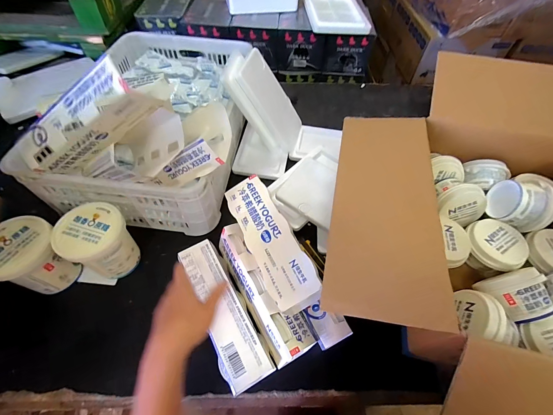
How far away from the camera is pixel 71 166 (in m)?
0.536

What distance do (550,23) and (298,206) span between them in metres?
1.480

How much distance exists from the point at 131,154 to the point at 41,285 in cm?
34.0

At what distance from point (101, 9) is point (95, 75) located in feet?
2.568

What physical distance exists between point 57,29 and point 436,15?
1.547 m

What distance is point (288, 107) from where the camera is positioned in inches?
30.93

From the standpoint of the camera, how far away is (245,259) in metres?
0.511

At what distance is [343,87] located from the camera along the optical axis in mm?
1013

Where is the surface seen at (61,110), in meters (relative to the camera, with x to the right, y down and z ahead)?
(-0.358, -0.161, 0.446)

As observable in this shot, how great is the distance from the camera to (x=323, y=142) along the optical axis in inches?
31.01

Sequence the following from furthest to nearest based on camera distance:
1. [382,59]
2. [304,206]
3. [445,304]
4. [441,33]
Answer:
[382,59] → [441,33] → [304,206] → [445,304]

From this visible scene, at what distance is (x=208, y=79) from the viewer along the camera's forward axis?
2.542ft

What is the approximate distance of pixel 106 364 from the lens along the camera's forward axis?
1.630 ft

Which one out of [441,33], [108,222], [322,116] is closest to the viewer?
[108,222]

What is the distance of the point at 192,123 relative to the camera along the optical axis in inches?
21.34

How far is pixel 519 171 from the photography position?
1.739 ft

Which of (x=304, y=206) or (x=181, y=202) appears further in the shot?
(x=304, y=206)

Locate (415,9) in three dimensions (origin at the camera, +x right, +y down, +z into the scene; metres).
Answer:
(0.710, -1.006, 1.364)

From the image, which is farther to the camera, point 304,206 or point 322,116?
point 322,116

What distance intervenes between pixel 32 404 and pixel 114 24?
118.1 cm

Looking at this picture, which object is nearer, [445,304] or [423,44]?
[445,304]

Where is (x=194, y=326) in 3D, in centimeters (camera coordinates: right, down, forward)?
(-10.3, 14.9, 33.6)

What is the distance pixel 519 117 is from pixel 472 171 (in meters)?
0.138
